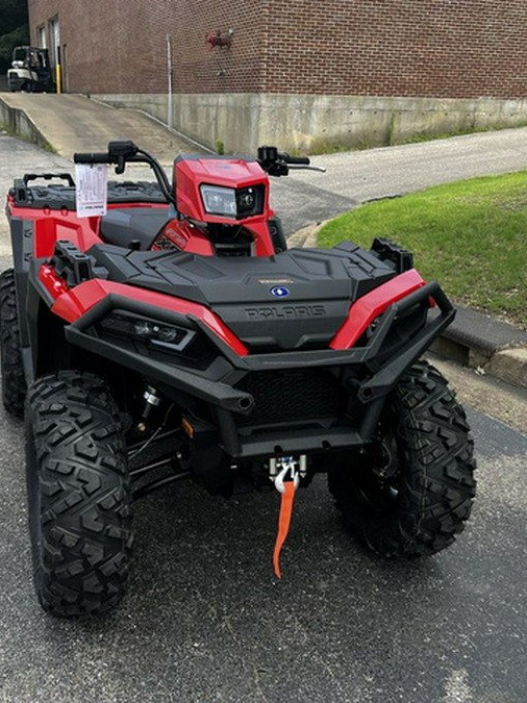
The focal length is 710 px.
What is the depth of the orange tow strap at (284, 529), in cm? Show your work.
Opposite edges: (289, 480), (277, 578)
Actual size: about 31.2 cm
Size in pixels = sqrt((289 - 277)^2 + (578 - 480)^2) = 99 px
Depth = focal length * actual size / size in pixels = 710 * 31.2 / 99 = 223.8 cm
